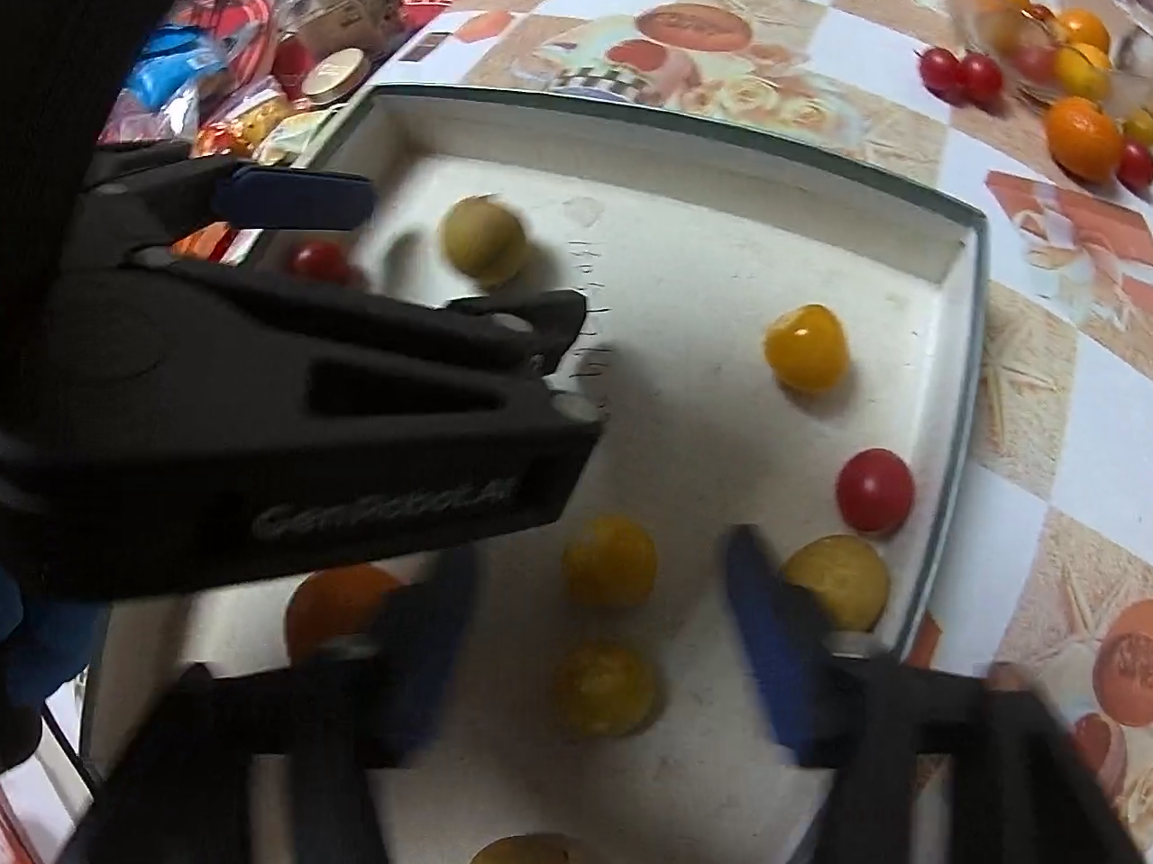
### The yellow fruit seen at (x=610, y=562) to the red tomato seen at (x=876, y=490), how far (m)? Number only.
0.064

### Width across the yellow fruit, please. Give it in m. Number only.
0.023

